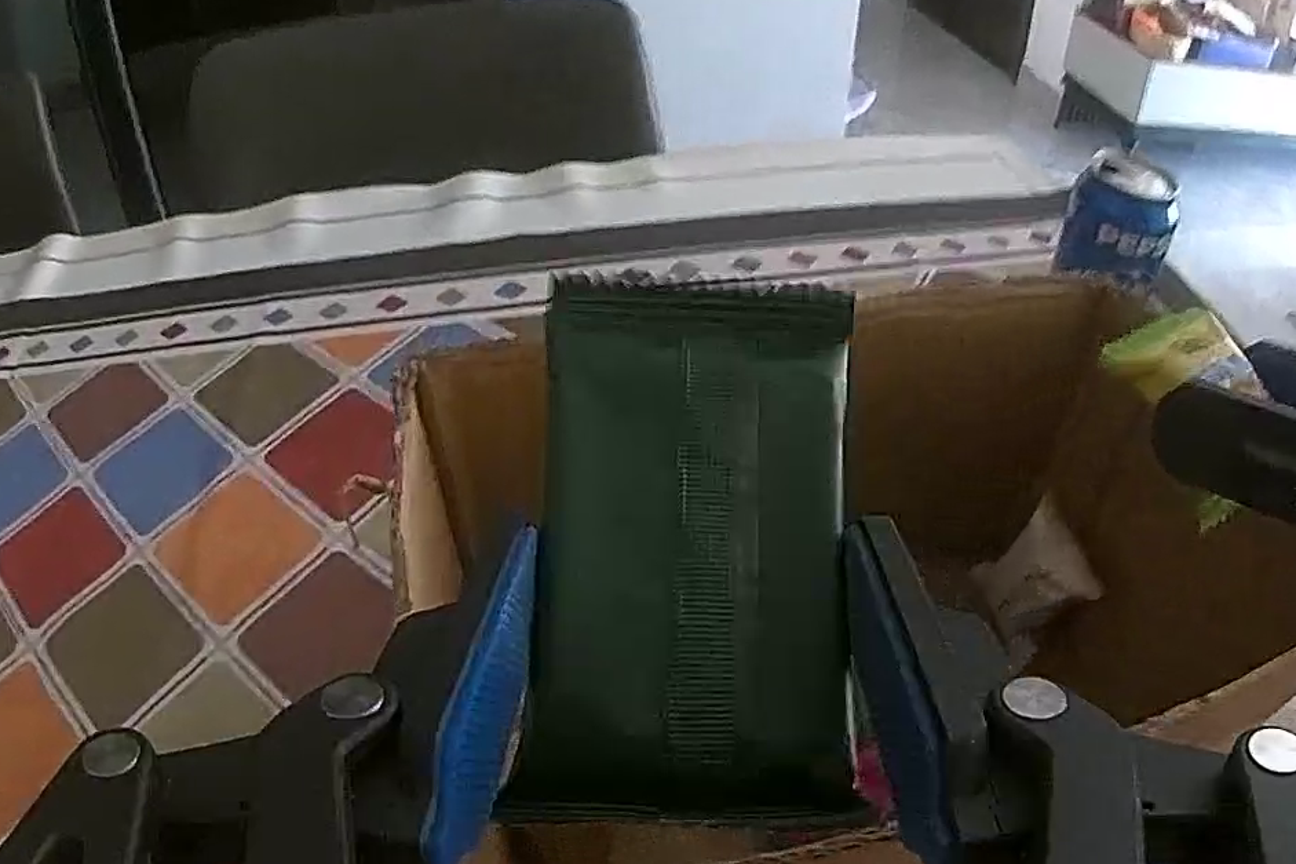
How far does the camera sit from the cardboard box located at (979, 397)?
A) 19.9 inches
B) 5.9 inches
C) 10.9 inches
C
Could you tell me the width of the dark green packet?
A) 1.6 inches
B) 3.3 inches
A
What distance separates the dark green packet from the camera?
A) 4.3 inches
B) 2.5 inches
A
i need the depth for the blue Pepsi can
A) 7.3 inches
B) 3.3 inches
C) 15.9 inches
C
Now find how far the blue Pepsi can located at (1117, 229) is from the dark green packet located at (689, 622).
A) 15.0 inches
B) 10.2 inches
A
